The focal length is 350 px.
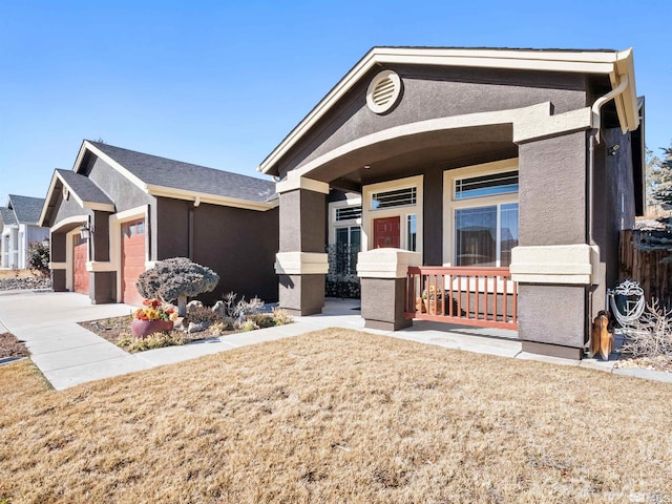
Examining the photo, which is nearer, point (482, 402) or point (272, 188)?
point (482, 402)

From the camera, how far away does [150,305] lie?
21.2 ft

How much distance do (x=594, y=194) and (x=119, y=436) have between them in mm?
7464

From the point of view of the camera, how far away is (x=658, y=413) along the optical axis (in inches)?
123

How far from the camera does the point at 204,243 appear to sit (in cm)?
1016

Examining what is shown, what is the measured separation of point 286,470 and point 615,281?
8.07 meters

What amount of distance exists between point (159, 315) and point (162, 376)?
232 centimetres

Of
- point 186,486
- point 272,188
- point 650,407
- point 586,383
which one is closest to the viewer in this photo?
point 186,486

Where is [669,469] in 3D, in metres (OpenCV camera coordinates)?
(2.25, 1.47, 2.34)

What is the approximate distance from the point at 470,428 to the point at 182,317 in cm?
677

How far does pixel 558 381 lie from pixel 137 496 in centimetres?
415

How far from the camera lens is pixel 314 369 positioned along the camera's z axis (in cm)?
442

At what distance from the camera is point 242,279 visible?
10891mm

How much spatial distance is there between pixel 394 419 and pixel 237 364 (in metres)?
2.41

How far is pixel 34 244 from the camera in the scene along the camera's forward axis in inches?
717

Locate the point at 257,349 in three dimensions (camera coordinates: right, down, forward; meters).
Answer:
(-1.22, 1.52, 5.43)

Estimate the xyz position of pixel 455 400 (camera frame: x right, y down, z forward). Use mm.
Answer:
(1186, 1479, 3449)

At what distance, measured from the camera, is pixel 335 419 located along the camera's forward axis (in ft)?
10.1

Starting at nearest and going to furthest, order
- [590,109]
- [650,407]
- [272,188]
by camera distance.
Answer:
[650,407]
[590,109]
[272,188]

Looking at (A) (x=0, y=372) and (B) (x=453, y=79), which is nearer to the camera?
(A) (x=0, y=372)

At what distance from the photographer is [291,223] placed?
335 inches

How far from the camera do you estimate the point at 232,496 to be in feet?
6.94

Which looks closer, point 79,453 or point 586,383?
point 79,453
